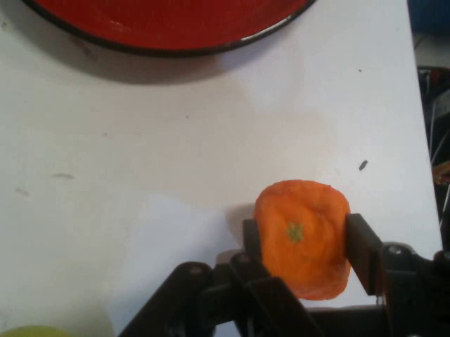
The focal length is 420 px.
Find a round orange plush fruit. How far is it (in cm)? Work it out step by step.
Pixel: (302, 239)
Edges: (300, 179), (302, 298)
Apparent span = √((302 - 300)² + (298 - 179)²) = 119 px
Actual span ≈ 5.3 cm
Depth = focal length × actual span / apparent span = 420 × 5.3 / 119 = 18.7 cm
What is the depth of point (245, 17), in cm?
28.1
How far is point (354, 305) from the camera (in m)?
0.26
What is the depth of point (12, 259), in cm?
24.9
